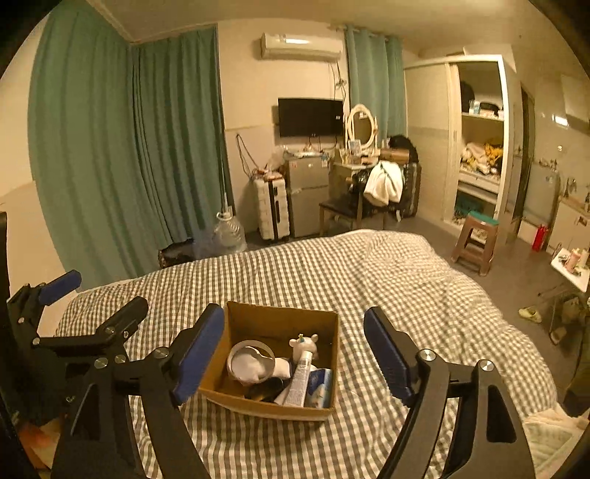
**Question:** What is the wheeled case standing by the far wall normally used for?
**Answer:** Carrying belongings when travelling

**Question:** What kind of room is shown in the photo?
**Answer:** It is a lived-in bedroom with a bed in the foreground.

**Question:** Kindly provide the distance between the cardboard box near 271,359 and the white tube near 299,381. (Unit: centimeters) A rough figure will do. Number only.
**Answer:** 7

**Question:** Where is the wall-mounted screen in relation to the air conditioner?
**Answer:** The screen is below the air conditioner.

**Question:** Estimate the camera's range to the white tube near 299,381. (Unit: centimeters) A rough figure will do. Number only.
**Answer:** 33

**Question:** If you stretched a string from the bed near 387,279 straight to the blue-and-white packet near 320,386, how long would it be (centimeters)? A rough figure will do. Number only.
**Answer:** 43

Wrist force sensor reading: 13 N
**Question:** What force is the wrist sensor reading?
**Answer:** The wrist force sensor reads 13 N.

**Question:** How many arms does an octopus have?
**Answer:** Eight arms

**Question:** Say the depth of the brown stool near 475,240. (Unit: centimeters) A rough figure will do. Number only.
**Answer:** 167

